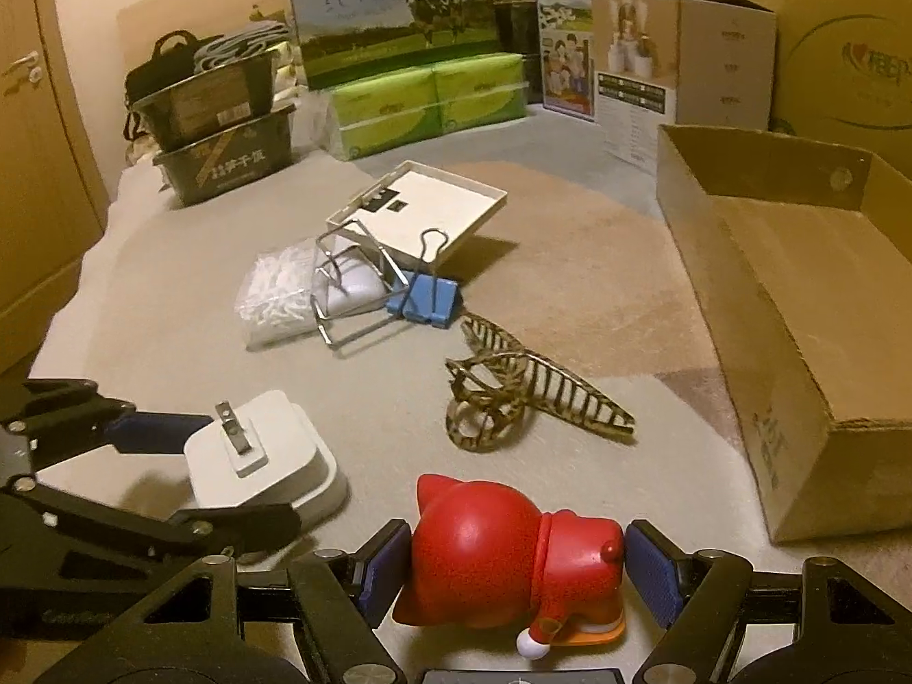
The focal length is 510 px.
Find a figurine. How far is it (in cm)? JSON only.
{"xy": [491, 561], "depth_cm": 11.8}
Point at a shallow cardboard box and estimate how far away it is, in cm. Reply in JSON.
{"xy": [895, 369], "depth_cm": 23.8}
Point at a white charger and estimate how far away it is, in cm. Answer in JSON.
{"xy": [263, 453], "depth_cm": 18.2}
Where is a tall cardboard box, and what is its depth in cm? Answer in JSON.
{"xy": [674, 57], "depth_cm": 34.5}
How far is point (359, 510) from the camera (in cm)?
20.3
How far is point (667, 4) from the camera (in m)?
0.32
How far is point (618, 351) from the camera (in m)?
0.26
